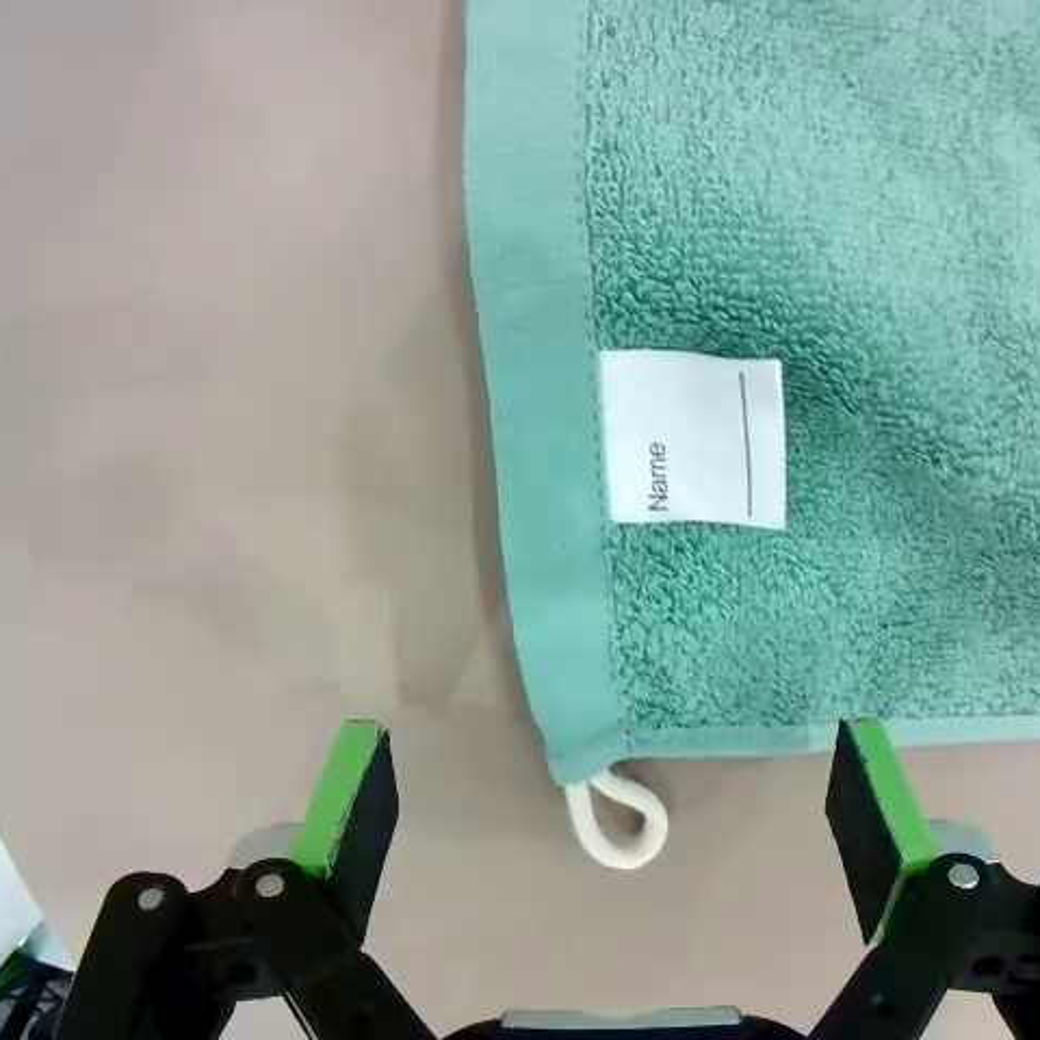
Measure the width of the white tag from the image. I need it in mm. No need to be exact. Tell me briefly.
Around 32 mm, I'd say.
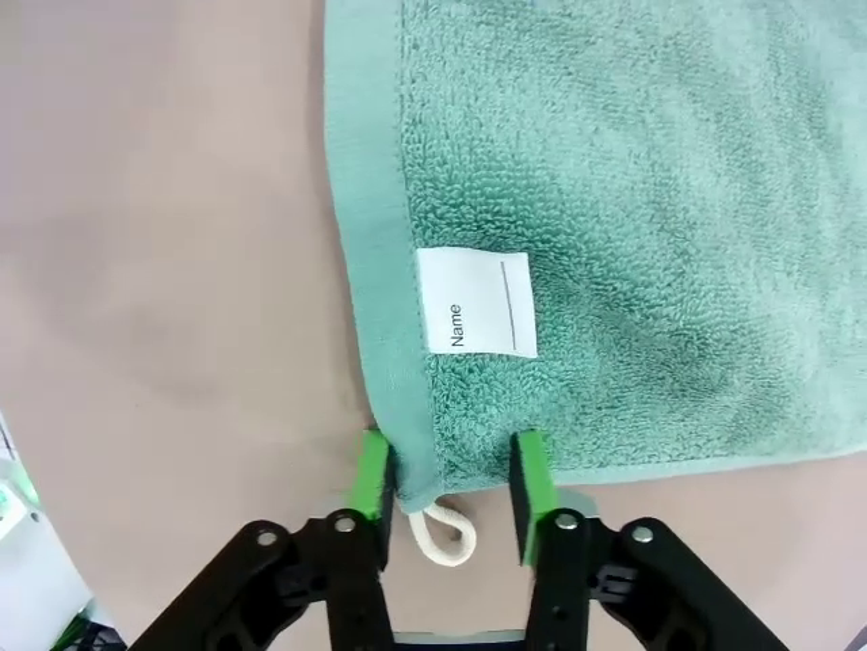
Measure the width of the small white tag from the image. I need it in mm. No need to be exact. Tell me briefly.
Around 29 mm, I'd say.
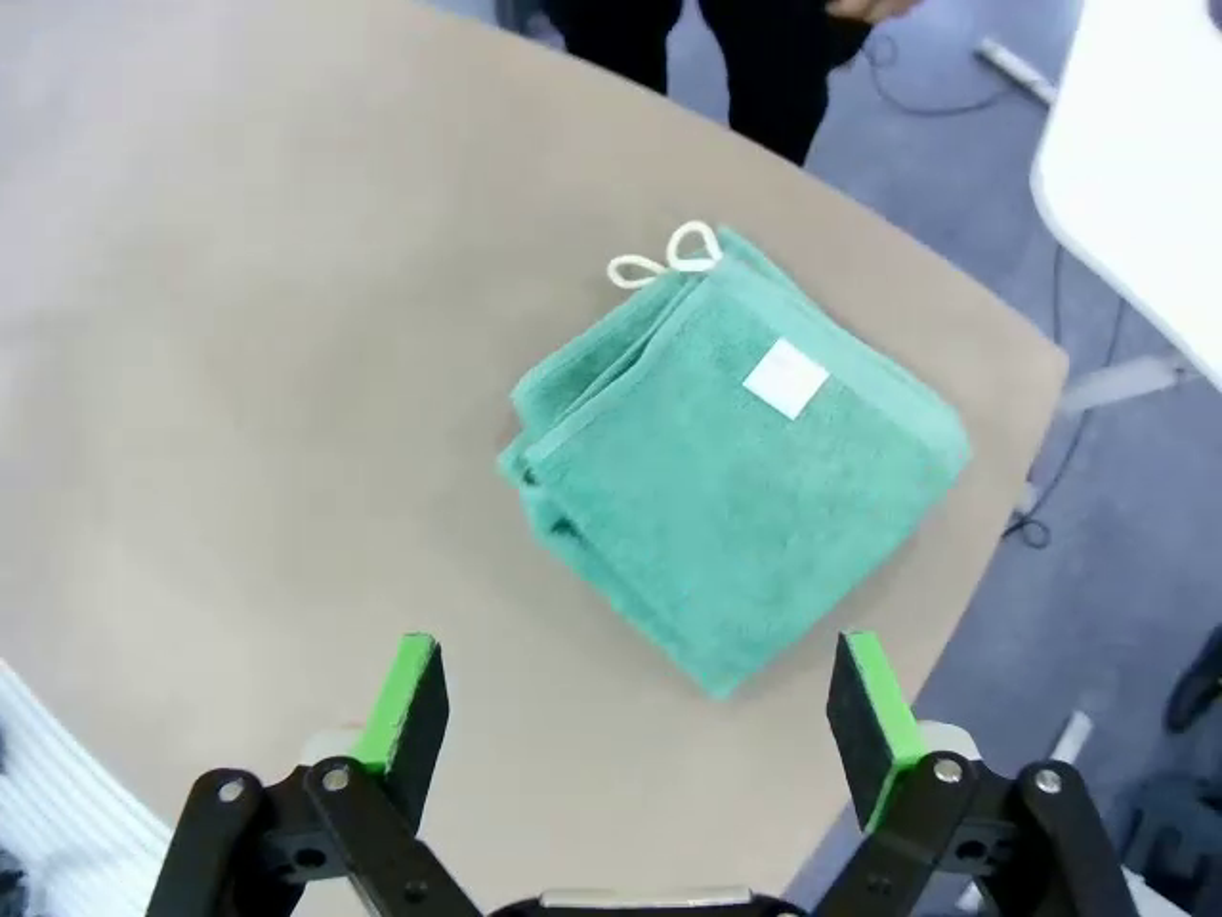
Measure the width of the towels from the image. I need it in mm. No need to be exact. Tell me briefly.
Around 188 mm, I'd say.
